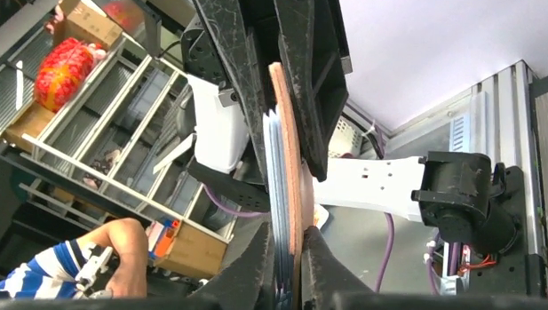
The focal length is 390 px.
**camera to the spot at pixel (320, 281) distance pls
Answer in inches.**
From where the picture was taken, the spot at pixel (320, 281) is about 3.3 in away.

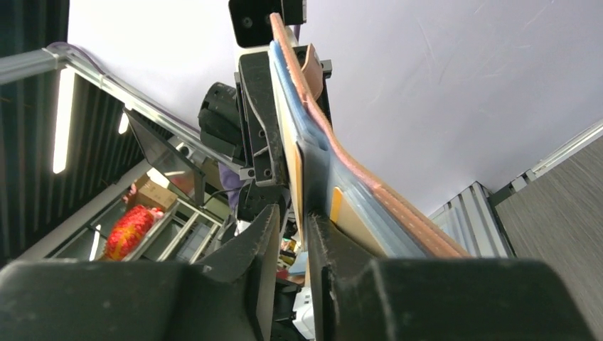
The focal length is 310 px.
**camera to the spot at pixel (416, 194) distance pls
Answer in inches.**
From where the picture was taken, the spot at pixel (416, 194) is about 27.6 in away.

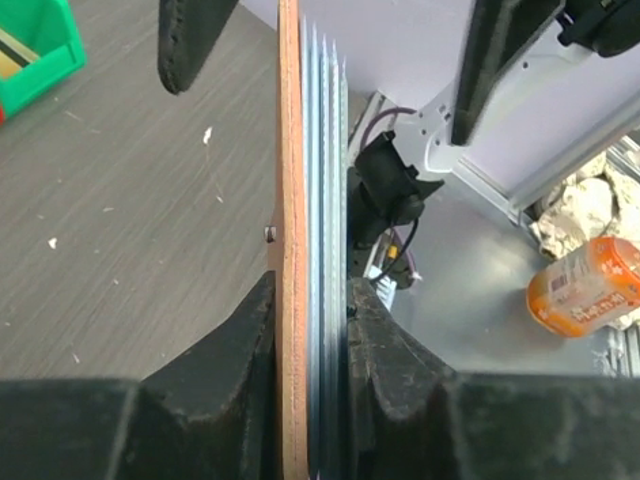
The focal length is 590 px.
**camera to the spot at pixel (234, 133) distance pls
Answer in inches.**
From where the picture was taken, the spot at pixel (234, 133) is about 27.7 in away.

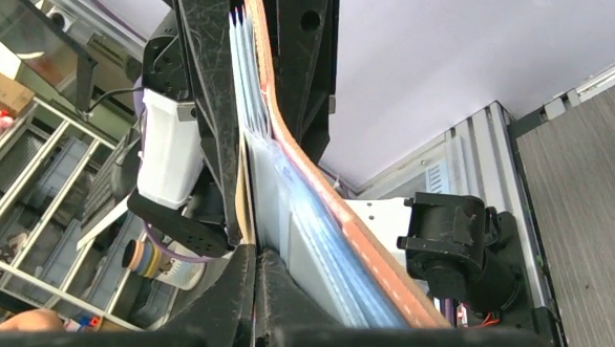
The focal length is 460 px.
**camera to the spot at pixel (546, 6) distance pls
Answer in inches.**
From where the picture was taken, the spot at pixel (546, 6) is about 23.7 in away.

